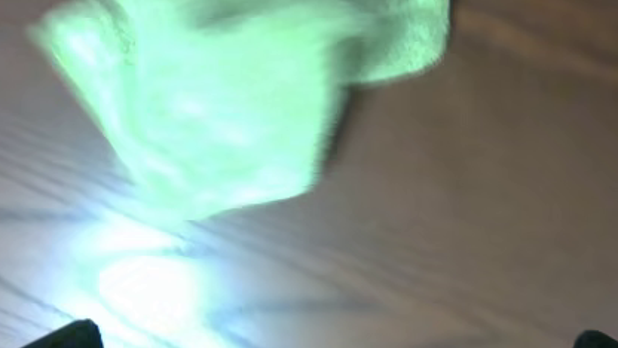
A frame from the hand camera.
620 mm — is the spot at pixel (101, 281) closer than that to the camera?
yes

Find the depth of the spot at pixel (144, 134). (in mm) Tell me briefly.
About 318 mm.

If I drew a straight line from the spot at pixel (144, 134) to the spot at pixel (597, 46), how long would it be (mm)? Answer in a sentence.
It's about 294 mm.

